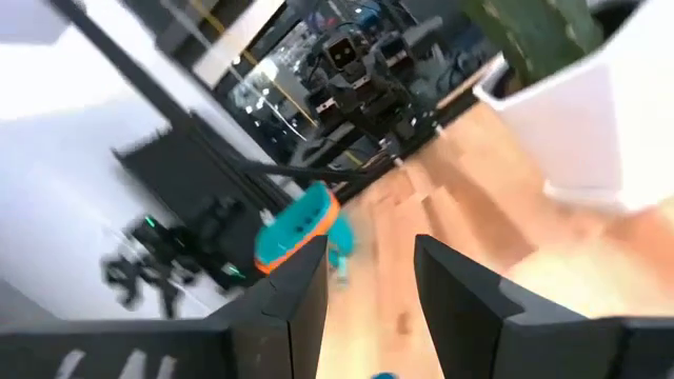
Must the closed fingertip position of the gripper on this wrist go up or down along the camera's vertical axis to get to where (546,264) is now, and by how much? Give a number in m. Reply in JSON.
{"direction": "down", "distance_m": 0.046}

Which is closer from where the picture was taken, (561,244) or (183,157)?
(561,244)

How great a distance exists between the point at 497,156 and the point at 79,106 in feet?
12.405

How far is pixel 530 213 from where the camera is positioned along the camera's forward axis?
1.155 ft

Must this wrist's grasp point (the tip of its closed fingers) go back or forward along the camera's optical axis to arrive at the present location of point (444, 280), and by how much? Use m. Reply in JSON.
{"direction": "back", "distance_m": 0.027}

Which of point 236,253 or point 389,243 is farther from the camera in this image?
point 236,253

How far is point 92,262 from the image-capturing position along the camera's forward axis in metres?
2.849

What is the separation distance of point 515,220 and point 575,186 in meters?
0.077

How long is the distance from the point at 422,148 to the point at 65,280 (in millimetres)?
3378

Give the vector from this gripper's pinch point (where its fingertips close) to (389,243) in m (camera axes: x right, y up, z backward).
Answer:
(0.059, -0.062, -0.404)

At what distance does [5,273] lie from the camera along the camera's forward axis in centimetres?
274.5

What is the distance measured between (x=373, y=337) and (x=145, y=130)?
3.713 meters

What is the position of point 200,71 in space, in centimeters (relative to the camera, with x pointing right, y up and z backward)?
(-154.9, 130.0, -370.6)

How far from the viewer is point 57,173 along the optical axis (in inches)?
110.62

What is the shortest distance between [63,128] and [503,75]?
3.713 metres

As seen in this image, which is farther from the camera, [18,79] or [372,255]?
[18,79]

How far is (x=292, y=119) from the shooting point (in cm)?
377.8

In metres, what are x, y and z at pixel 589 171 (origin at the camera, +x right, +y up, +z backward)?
(0.198, 0.015, -0.272)

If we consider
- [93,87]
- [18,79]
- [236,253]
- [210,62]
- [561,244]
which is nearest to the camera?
[561,244]

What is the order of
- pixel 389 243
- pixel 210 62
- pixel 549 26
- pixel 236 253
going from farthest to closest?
1. pixel 210 62
2. pixel 236 253
3. pixel 389 243
4. pixel 549 26

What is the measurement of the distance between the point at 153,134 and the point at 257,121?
3.476 feet

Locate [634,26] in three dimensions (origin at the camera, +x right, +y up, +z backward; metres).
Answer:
(0.179, 0.100, -0.208)

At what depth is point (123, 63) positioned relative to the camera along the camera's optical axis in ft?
2.287

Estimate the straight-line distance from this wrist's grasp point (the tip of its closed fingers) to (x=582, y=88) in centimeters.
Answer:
20.8

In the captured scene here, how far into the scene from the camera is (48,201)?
8.980 feet

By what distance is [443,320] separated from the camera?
83 mm

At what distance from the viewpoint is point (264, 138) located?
392.1cm
